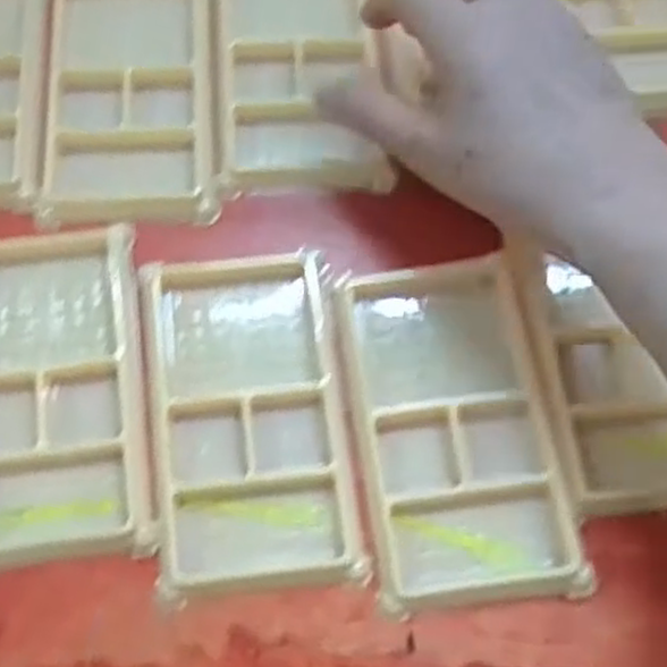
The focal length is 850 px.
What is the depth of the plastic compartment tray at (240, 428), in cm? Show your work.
Edge pixels: (225, 260), (265, 587)
Real size ≈ 13.5 cm
Size in the image = √((265 − 225)² + (587 − 260)²) = 329 px
Depth = focal length × real size / size in the image = 850 × 13.5 / 329 = 34.9 cm
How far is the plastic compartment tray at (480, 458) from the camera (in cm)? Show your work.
Edge pixels: (437, 266), (489, 602)
Real size ≈ 13.6 cm
Size in the image = √((489 − 437)² + (602 − 266)²) = 340 px
Depth = focal length × real size / size in the image = 850 × 13.6 / 340 = 34.0 cm
